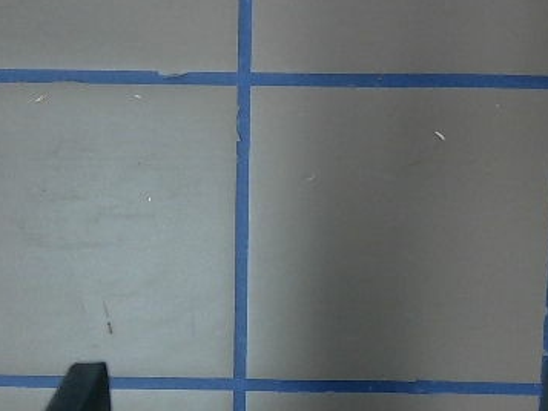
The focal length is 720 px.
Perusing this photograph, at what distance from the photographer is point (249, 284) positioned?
0.549 m

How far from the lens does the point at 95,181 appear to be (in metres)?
0.539

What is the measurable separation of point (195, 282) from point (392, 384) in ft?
0.561

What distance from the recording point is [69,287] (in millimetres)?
550

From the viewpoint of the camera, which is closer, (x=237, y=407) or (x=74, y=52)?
(x=74, y=52)

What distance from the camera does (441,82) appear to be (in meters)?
0.526

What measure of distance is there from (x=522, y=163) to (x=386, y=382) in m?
0.197

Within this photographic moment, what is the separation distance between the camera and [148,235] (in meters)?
0.544

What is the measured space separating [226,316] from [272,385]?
6.5cm

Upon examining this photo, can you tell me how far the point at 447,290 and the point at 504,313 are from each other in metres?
0.047

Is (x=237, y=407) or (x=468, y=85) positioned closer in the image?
(x=468, y=85)

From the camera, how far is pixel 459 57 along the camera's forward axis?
0.524 m

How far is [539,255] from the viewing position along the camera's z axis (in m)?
0.543

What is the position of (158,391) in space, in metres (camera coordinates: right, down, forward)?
(-0.090, 0.145, 0.561)

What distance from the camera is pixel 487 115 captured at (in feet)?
1.736

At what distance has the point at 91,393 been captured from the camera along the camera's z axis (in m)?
0.129

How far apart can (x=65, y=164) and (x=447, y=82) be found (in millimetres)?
290

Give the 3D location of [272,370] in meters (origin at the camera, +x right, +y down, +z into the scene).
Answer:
(-0.001, 0.128, 0.557)

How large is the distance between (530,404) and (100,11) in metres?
0.441

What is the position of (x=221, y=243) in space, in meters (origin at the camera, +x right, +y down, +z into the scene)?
(-0.040, 0.028, 0.544)
